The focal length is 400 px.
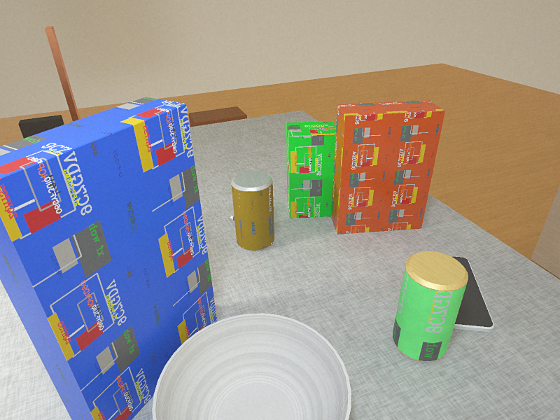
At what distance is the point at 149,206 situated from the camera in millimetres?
369

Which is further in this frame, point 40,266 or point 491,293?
point 491,293

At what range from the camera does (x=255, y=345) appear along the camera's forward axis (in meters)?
0.47

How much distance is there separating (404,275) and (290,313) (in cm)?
17.6

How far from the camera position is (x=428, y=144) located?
631 millimetres

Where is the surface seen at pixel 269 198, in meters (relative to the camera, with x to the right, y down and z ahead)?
(-0.016, -0.018, 0.631)

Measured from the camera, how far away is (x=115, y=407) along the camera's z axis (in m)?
0.40

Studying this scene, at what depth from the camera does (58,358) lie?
0.34 m

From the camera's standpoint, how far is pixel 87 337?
34.3 cm

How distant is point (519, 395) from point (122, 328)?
0.43 m

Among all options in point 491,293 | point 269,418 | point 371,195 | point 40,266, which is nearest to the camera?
point 40,266

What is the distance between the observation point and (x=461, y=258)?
63.1 centimetres

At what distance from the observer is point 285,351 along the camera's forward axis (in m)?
0.47

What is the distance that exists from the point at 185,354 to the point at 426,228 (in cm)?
48.2

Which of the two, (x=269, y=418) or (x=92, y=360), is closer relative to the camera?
(x=92, y=360)

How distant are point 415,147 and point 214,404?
0.47 metres

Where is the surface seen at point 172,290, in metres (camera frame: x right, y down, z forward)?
(-0.116, 0.087, 0.430)

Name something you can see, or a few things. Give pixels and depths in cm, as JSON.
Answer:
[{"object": "can", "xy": [253, 210], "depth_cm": 62.4}, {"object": "box", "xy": [383, 164], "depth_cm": 64.3}]
